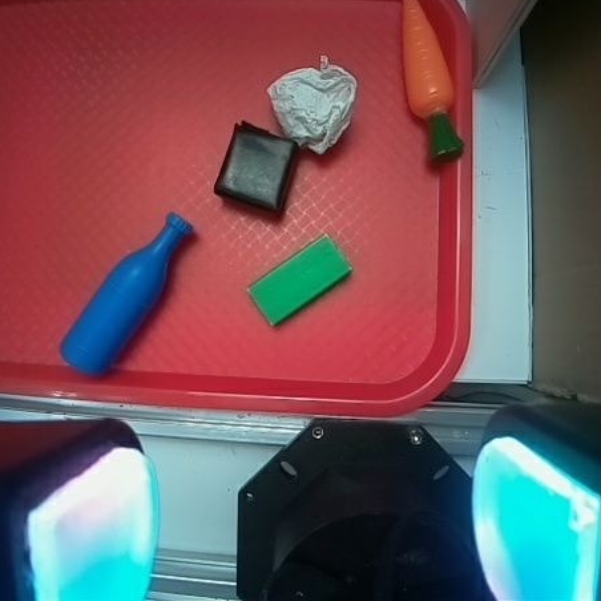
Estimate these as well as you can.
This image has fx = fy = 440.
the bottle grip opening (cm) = 3.3
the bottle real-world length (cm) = 11.1
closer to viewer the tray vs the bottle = bottle
